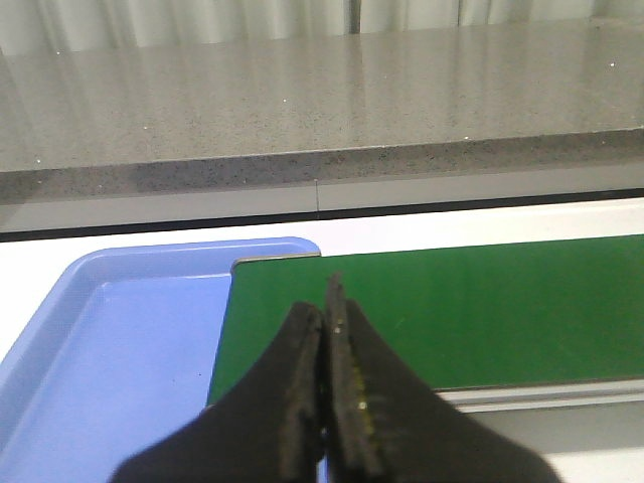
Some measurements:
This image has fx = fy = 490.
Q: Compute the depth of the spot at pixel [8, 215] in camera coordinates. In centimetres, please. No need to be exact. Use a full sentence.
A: The distance from the camera to the spot at pixel [8, 215] comes out to 60 cm.
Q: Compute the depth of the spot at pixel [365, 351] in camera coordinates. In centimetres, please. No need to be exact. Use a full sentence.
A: The distance from the camera to the spot at pixel [365, 351] comes out to 9 cm.
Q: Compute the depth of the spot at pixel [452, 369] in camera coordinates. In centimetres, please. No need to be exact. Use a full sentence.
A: The distance from the camera to the spot at pixel [452, 369] comes out to 32 cm.
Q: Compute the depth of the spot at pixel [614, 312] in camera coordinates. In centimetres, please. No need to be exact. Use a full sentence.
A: The distance from the camera to the spot at pixel [614, 312] comes out to 36 cm.
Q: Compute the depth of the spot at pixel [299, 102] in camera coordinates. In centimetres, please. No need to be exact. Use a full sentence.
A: The distance from the camera to the spot at pixel [299, 102] comes out to 71 cm.
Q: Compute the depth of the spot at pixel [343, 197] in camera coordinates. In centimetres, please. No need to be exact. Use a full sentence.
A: The distance from the camera to the spot at pixel [343, 197] comes out to 60 cm.
